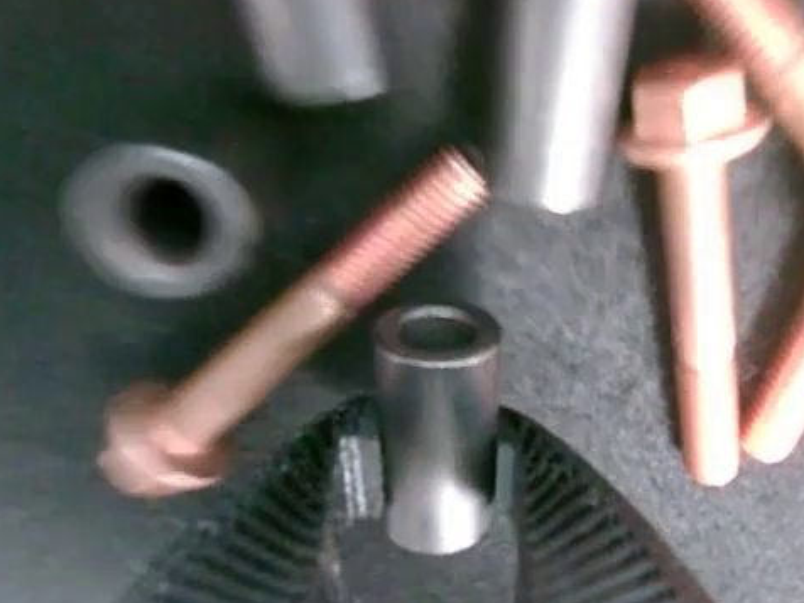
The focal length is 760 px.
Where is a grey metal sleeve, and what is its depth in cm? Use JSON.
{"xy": [440, 407], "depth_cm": 11.2}
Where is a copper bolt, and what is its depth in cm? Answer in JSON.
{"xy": [294, 325], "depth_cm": 12.6}
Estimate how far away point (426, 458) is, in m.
0.116
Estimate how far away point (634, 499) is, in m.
0.155
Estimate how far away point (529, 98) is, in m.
0.104
